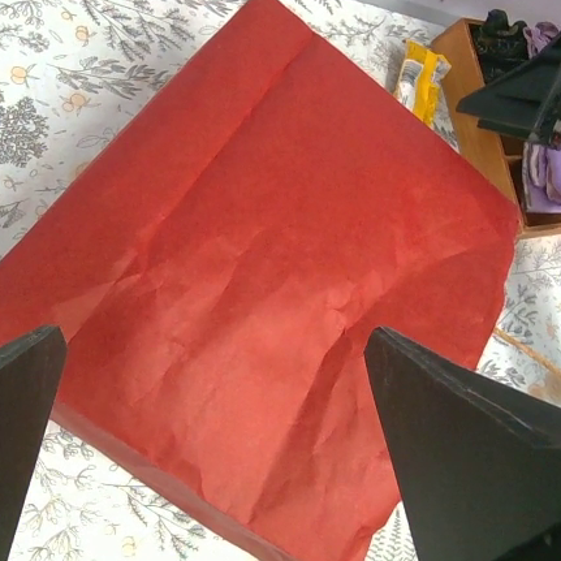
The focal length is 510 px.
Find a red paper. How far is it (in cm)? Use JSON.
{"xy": [276, 212], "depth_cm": 30.4}
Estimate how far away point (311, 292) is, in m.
0.30
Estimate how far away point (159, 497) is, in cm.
37.1
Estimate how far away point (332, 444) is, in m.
0.29
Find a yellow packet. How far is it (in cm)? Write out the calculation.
Location: (423, 69)
Edges: (398, 75), (439, 89)
Apparent span = √((439 − 398)² + (89 − 75)²) = 43 px
Actual span ≈ 5.0 cm
Depth = focal length × actual span / apparent span = 510 × 5.0 / 43 = 59.3 cm
